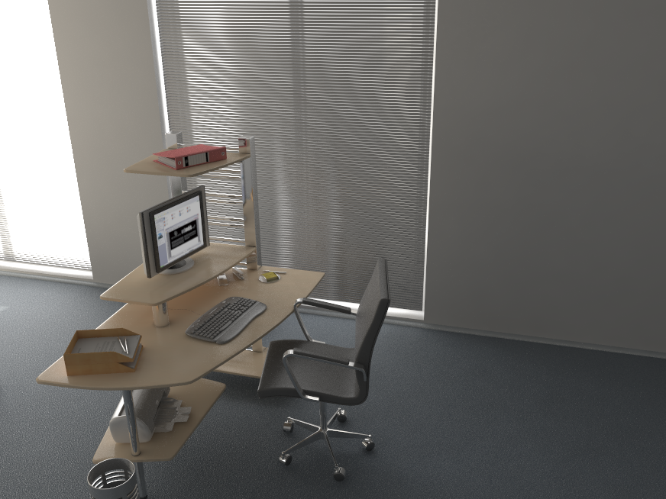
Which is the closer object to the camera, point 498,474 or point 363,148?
point 498,474

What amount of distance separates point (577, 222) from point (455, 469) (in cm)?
184

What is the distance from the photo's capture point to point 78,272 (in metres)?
5.86

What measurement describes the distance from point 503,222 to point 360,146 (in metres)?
1.10

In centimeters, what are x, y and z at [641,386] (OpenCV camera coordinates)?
(195, 87, 427)

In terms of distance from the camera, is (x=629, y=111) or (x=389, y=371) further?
(x=389, y=371)

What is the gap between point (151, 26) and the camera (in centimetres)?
475

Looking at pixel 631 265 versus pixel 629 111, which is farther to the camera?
pixel 631 265

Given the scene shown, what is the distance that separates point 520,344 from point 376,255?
3.94 feet

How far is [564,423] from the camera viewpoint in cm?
394

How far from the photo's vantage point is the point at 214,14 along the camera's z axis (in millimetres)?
4632

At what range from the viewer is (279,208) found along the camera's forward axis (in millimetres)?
5061

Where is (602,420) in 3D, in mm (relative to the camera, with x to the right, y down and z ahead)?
(1584, 1001, 3967)

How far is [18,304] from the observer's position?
17.8ft

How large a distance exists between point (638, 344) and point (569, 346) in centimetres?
45

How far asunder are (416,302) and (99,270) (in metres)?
2.66

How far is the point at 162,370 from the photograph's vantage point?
318 cm

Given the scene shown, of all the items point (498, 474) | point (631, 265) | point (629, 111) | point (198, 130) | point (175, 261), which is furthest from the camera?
point (198, 130)

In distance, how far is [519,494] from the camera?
3.42m

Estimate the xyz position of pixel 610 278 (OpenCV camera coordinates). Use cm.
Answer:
(185, 19, 449)

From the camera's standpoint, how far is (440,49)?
424cm

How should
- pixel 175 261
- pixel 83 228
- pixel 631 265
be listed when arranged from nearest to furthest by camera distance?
pixel 175 261
pixel 631 265
pixel 83 228

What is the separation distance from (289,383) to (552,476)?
4.80 ft
